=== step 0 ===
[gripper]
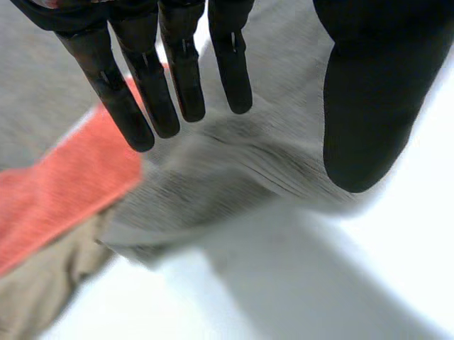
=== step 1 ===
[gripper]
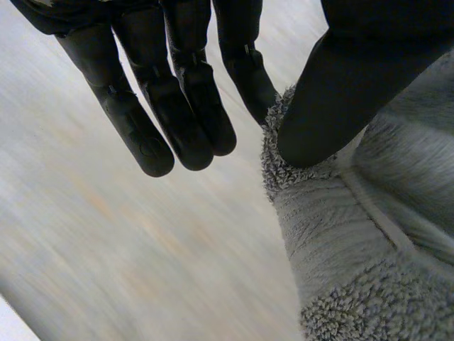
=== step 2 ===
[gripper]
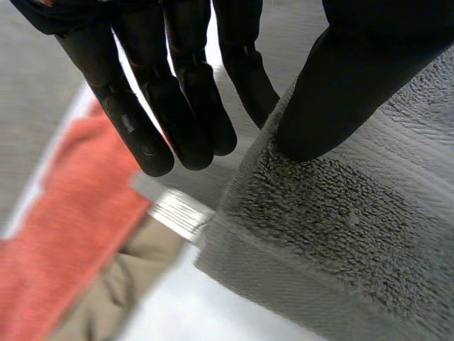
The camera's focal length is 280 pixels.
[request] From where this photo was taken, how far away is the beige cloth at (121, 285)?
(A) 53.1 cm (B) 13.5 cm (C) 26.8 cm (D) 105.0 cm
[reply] C
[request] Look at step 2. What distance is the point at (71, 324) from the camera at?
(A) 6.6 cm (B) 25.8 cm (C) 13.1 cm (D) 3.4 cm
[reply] B
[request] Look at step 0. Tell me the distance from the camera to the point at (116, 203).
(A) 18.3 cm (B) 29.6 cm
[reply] B
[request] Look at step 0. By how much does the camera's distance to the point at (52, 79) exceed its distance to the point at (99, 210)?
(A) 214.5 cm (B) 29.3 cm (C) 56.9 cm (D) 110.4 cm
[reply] B
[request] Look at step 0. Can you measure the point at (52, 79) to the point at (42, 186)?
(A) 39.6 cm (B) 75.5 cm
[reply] A
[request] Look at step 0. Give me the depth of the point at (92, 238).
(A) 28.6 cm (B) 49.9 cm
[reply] A
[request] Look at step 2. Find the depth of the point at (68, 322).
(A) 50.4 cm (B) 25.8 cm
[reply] B
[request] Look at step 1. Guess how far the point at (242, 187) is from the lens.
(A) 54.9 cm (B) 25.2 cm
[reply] A
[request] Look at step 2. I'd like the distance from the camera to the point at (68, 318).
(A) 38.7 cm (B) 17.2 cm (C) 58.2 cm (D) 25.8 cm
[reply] D
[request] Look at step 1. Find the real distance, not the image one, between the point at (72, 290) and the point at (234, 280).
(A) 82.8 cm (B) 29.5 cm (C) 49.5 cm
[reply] B
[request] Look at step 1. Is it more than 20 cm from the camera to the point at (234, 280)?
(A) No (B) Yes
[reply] B
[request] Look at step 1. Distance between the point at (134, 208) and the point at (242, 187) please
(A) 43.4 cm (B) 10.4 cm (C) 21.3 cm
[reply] C
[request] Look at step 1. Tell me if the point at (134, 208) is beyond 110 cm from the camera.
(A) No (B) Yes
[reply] A
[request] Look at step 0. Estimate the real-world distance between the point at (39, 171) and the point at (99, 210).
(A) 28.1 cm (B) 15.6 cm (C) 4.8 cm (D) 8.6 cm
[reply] D
